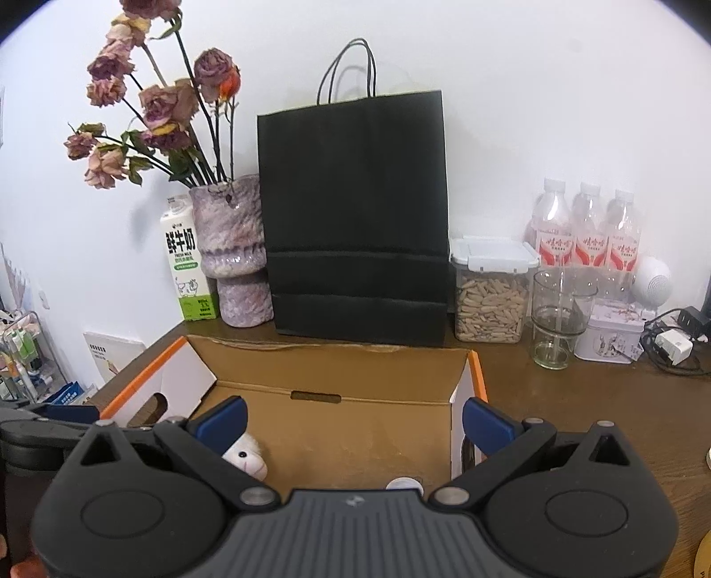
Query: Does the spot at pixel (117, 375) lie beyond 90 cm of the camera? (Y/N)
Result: N.
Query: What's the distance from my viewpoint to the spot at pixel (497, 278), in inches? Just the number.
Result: 15.3
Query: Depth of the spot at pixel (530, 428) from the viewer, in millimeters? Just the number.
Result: 82
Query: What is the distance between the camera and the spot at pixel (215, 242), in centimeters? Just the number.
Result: 45.3
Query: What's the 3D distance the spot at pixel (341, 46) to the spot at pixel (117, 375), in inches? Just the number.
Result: 24.7
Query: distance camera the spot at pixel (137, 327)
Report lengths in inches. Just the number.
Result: 32.3
